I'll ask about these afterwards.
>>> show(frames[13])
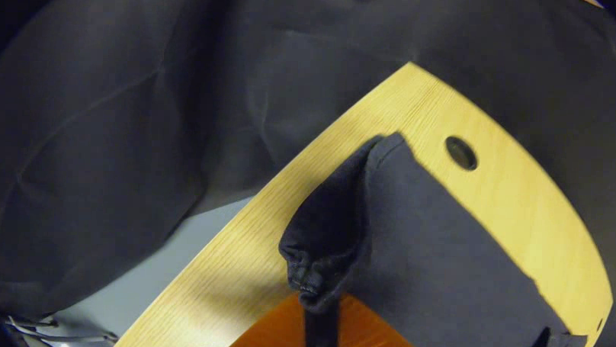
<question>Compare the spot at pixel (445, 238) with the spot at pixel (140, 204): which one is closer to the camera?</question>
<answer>The spot at pixel (445, 238)</answer>
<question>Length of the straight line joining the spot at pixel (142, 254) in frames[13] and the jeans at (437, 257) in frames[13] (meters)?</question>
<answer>0.969 metres</answer>
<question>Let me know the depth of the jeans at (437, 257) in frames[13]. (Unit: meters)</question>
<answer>0.187 metres</answer>
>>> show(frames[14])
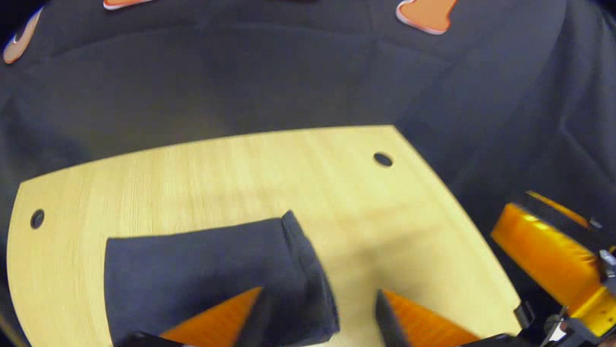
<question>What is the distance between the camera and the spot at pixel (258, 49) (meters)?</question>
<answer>0.300 metres</answer>
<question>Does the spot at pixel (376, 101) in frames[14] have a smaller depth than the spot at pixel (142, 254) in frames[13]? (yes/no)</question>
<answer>Yes</answer>
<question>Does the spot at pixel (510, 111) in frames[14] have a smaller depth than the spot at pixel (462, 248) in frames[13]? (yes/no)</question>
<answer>No</answer>
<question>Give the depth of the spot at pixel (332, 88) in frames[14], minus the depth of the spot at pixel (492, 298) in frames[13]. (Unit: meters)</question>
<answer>0.242 metres</answer>
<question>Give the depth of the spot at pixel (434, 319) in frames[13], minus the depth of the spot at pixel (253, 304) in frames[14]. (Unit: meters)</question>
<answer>0.037 metres</answer>
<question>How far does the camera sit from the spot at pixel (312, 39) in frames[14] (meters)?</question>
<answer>0.301 metres</answer>
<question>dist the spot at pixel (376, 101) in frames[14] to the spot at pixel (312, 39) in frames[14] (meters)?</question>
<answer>0.216 metres</answer>
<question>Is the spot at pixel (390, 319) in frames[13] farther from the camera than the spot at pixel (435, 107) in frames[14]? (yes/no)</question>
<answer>No</answer>
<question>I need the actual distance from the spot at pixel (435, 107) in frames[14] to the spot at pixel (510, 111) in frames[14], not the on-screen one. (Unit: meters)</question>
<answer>0.324 metres</answer>
